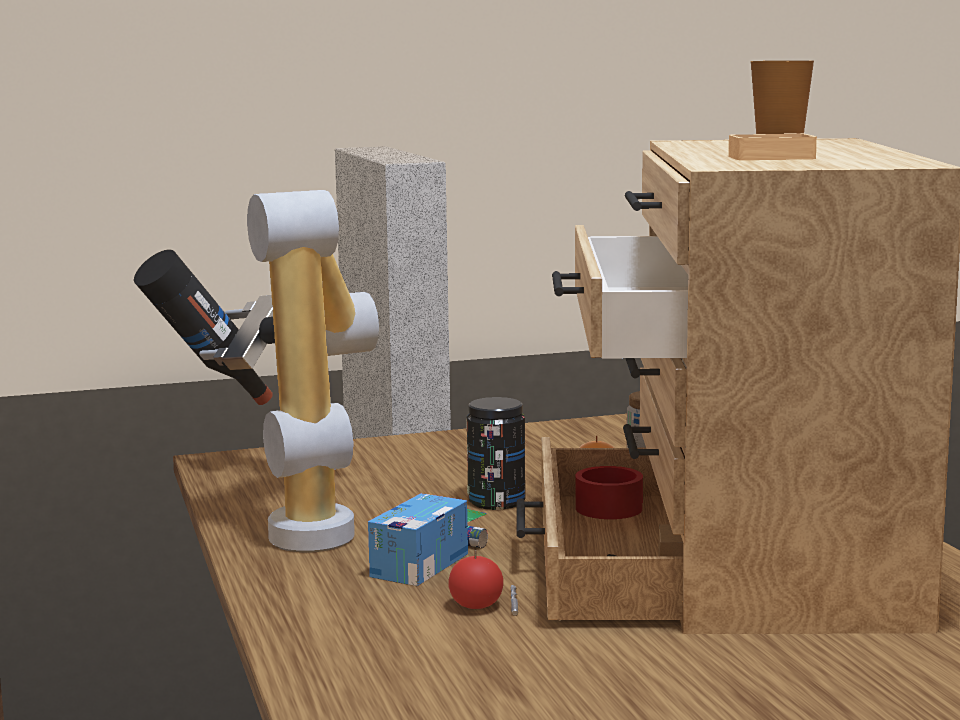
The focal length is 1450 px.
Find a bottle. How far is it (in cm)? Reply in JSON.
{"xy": [194, 314], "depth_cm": 219.1}
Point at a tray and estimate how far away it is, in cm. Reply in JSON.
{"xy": [772, 146], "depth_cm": 164.1}
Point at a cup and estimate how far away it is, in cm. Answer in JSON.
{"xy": [781, 95], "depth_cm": 170.5}
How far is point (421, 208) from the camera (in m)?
4.34
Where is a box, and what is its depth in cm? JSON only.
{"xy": [417, 539], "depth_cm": 176.0}
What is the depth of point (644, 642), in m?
1.60
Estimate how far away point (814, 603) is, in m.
1.61
